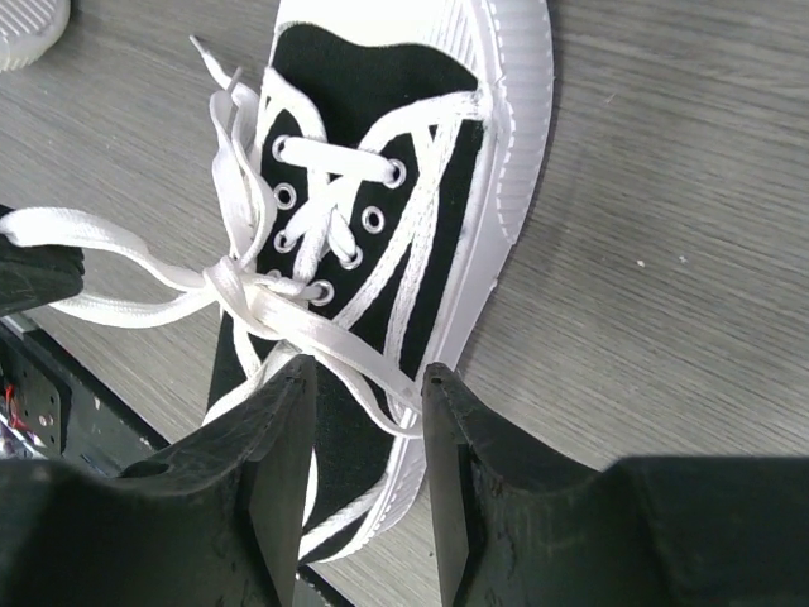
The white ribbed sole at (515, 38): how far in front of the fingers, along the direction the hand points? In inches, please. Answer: Around 2.8 inches
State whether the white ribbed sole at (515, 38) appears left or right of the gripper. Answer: Right
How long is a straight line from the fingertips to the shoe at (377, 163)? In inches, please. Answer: Around 2.4 inches
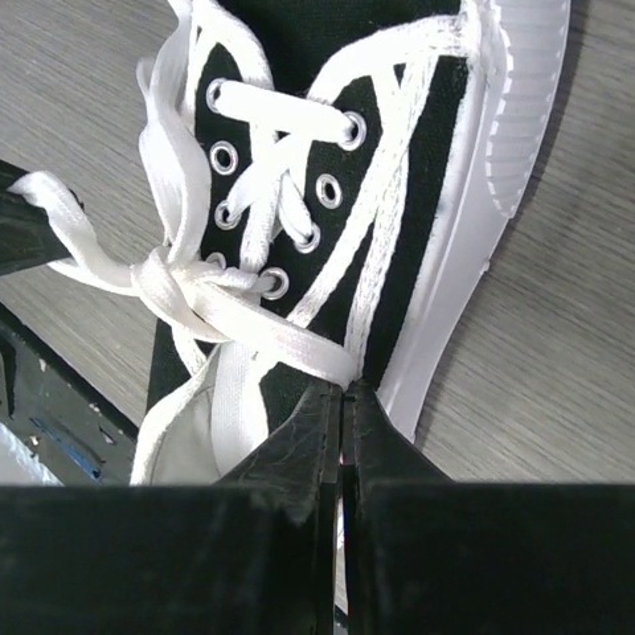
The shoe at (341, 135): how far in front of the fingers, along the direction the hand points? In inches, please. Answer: Around 1.3 inches
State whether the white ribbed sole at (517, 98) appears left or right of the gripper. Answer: Right
